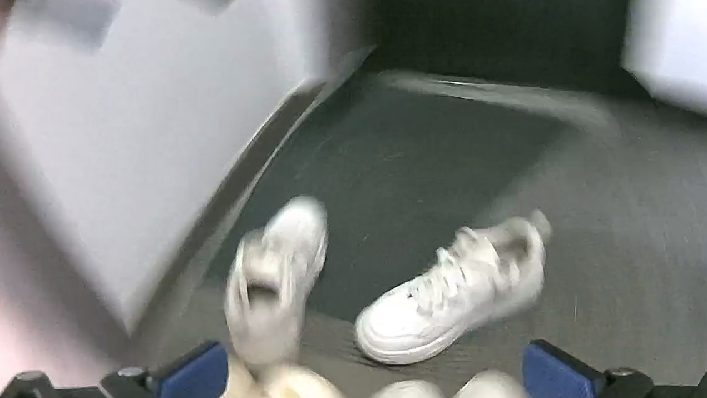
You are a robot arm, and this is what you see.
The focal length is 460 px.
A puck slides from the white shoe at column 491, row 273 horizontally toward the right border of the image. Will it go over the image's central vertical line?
no

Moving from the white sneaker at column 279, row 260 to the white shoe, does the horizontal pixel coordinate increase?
yes

